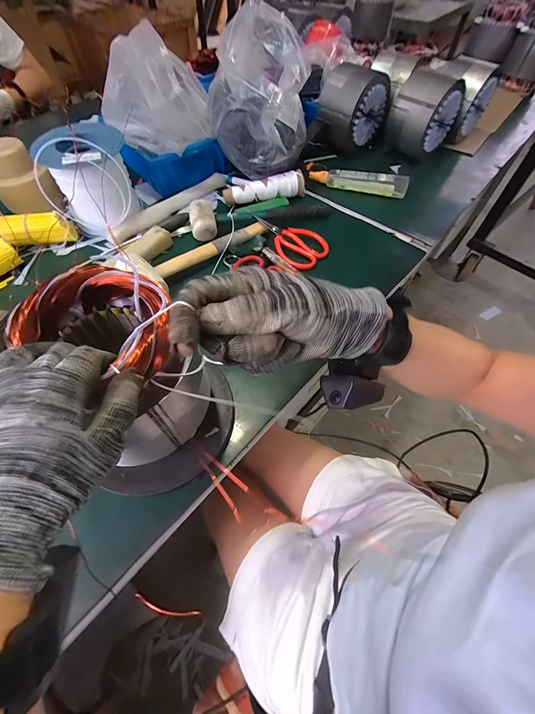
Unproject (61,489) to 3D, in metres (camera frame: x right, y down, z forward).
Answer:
(-0.112, 0.073, 0.162)

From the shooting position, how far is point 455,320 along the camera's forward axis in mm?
1501

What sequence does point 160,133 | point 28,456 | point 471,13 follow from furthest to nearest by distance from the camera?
point 471,13 > point 160,133 > point 28,456

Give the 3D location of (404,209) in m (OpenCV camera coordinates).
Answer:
(0.300, -0.324, 0.650)

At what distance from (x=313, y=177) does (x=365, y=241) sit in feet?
0.737

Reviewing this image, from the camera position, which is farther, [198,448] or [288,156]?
[288,156]

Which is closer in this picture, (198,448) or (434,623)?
(434,623)

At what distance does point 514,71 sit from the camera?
104.0 centimetres

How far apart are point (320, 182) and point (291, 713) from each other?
88.4 centimetres

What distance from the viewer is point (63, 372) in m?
0.186

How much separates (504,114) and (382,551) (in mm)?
1520

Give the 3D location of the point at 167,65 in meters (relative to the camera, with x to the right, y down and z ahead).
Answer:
(-0.163, -0.477, 0.484)

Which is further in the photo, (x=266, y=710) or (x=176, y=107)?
(x=176, y=107)

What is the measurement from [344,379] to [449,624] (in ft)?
0.567

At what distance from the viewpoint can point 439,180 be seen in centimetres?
71.3

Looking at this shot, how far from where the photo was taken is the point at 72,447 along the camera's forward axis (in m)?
0.168

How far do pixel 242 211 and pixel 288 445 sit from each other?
0.478m

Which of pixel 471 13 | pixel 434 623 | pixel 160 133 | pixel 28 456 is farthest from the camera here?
pixel 471 13

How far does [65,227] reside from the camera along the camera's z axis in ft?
1.820

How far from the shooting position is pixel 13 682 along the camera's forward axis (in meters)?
0.134

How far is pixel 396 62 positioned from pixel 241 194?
21.17 inches

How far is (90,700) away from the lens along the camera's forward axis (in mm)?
701

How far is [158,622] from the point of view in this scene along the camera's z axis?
807mm
